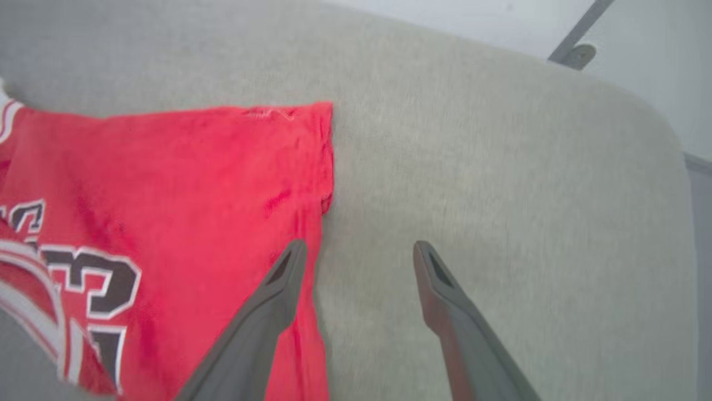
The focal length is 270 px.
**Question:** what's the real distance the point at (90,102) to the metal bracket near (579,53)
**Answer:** About 71.3 centimetres.

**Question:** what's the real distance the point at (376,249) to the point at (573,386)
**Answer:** About 18.7 centimetres.

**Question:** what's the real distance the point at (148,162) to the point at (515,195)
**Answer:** About 31.2 centimetres.

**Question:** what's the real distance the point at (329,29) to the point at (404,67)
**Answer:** About 9.2 centimetres.

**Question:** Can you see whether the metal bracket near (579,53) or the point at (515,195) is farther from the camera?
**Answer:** The metal bracket near (579,53).

